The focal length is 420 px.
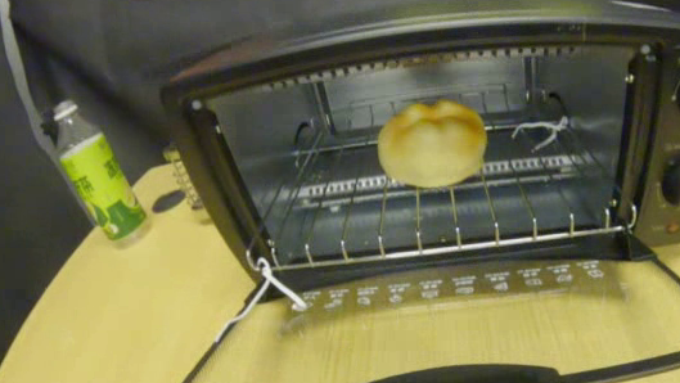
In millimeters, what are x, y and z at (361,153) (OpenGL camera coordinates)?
(19, 41, -398)

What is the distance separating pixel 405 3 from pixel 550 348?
1.772 ft

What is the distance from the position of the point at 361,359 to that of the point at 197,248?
245 millimetres

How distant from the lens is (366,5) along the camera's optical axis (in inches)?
21.87

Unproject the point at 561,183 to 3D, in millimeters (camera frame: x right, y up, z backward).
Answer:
(166, 12, -290)

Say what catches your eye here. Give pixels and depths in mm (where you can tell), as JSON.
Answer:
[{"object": "toaster oven", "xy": [463, 142]}, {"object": "bottle", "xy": [98, 176], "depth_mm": 418}]

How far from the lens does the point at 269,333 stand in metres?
0.276

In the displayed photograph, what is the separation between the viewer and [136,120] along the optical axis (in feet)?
2.216

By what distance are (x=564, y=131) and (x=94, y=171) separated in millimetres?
470

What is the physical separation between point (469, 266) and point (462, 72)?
0.227 meters

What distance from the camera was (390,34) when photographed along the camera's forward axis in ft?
0.596

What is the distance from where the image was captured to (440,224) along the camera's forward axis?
0.280 metres

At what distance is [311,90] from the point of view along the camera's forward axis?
1.365 feet

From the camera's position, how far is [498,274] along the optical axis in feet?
0.884

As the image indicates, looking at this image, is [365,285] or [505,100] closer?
[365,285]

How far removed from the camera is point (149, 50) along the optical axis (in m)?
0.615

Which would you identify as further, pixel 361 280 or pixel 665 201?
pixel 361 280
